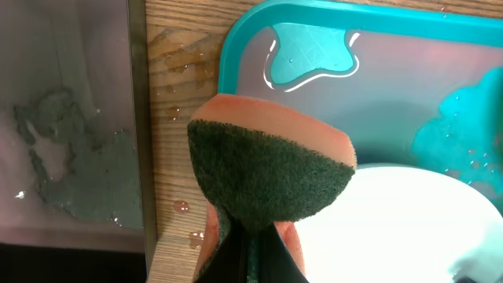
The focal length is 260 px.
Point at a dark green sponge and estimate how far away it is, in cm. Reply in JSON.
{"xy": [268, 180], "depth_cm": 8.1}
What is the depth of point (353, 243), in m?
0.237
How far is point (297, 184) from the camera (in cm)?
8.2
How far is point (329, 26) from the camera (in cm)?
19.0
